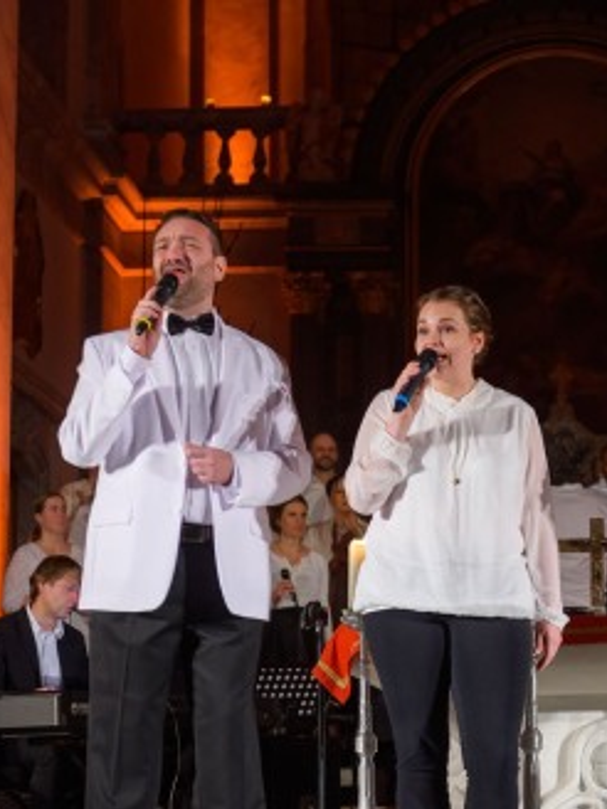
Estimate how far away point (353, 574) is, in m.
5.352
